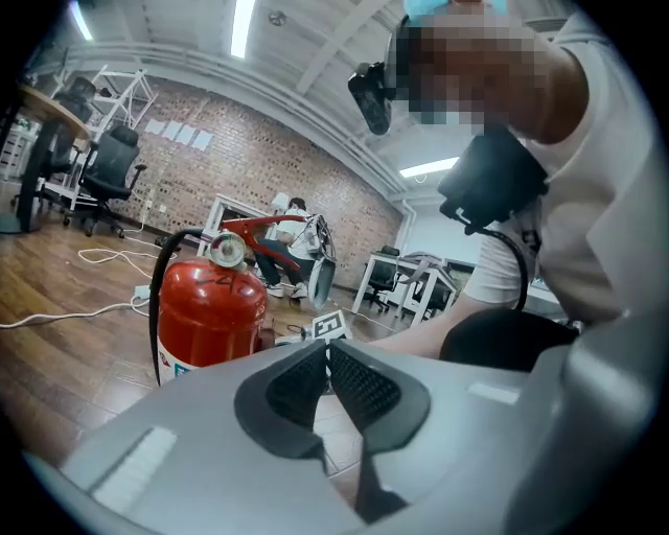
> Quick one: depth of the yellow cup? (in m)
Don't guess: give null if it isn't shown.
null
> Can you measure point [270, 291] to point [394, 170]? (in m)
2.71
> Let me know the depth of the extinguisher. (in m)
Don't guess: give null if it isn't shown.
0.11
> What depth would a depth sensor at the camera report for point [340, 264]? (in m)
2.68
